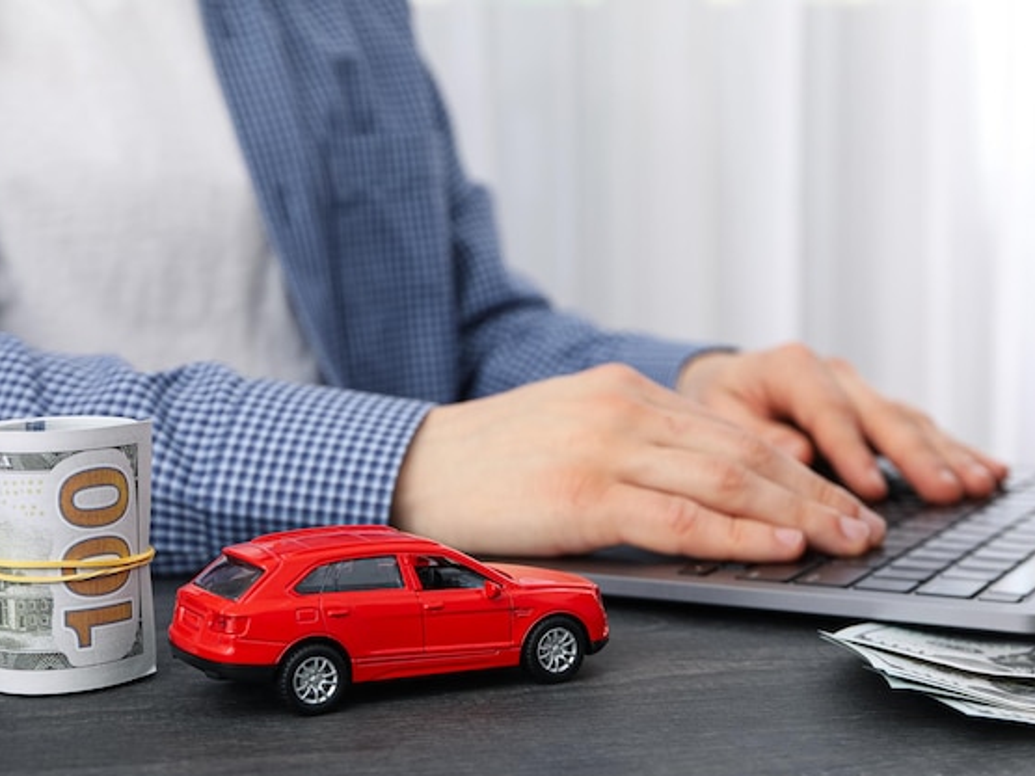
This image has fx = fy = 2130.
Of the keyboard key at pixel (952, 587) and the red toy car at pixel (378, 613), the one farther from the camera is the keyboard key.
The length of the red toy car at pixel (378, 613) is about 102 mm.
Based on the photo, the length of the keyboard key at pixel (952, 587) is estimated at 18 mm.
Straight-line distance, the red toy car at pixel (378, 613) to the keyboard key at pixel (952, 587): 171 mm.
